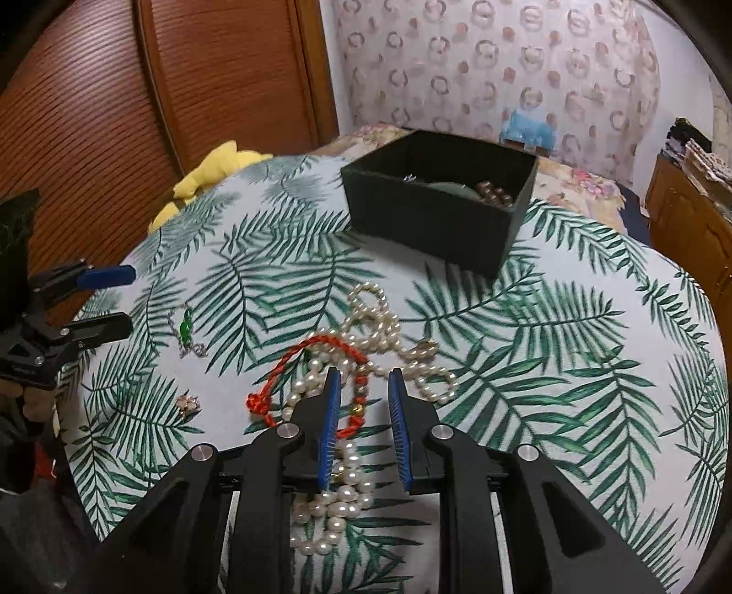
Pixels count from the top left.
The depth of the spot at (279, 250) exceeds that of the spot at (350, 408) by 9cm.
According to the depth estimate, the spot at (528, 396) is 13cm from the camera.
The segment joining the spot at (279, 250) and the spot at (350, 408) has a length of 15cm.
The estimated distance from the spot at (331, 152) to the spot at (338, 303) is 110cm.
